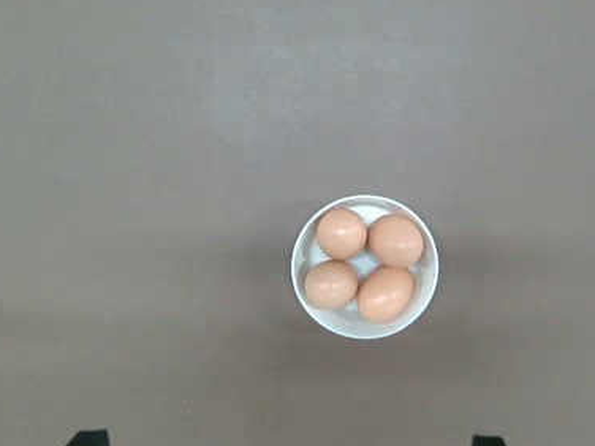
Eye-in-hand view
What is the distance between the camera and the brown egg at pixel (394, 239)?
About 0.491 m.
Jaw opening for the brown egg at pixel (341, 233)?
About 0.039 m.
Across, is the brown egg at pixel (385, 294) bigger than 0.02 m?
Yes.
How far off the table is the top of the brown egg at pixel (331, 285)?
About 0.051 m.
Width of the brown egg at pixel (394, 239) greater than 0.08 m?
No.
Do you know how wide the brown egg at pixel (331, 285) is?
About 0.043 m.
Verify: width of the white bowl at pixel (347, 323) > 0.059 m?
Yes.
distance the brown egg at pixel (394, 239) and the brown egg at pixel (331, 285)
About 0.063 m.
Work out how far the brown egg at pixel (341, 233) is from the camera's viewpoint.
About 0.486 m.
